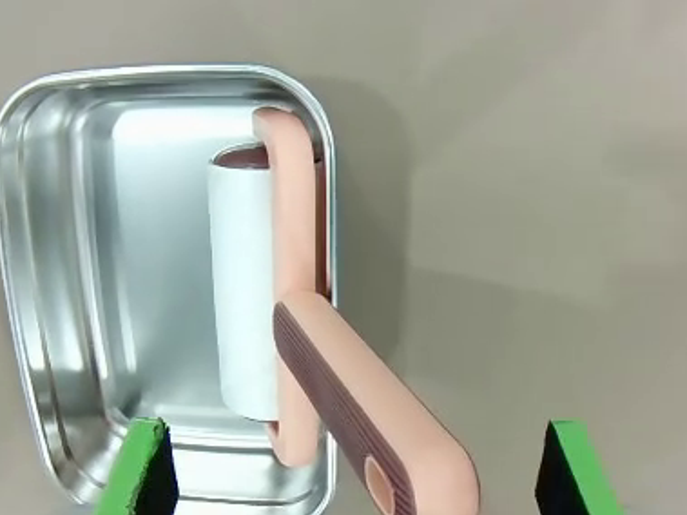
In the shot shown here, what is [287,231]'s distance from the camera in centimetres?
21.6

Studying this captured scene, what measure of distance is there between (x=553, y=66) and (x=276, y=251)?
5.30 inches

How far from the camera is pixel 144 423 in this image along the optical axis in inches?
5.17

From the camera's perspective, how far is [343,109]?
26.1 centimetres

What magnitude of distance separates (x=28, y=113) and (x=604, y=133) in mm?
228

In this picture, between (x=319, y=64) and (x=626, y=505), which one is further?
(x=626, y=505)

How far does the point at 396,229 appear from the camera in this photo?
0.898 feet

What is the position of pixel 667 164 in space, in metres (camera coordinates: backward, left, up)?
(-0.258, -0.139, 0.041)

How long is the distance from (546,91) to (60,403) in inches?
9.60

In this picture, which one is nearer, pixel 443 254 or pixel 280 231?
pixel 280 231

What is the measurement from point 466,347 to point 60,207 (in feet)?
0.615

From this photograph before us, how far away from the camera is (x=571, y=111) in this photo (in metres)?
0.255

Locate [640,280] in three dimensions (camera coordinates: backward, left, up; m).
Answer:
(-0.273, -0.132, -0.010)

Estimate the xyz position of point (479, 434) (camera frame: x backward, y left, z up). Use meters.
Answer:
(-0.300, -0.064, -0.084)

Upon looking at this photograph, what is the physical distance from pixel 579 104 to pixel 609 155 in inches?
1.00

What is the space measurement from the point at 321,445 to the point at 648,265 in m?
0.162

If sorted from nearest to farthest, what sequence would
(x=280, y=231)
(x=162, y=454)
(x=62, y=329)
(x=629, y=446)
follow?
(x=162, y=454) → (x=280, y=231) → (x=62, y=329) → (x=629, y=446)

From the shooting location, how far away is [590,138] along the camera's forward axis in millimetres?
257

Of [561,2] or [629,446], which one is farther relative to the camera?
[629,446]

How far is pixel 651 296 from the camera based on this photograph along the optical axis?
27.5cm

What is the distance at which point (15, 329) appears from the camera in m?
0.234

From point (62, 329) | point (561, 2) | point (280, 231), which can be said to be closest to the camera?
point (280, 231)

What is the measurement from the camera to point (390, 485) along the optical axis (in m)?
0.135
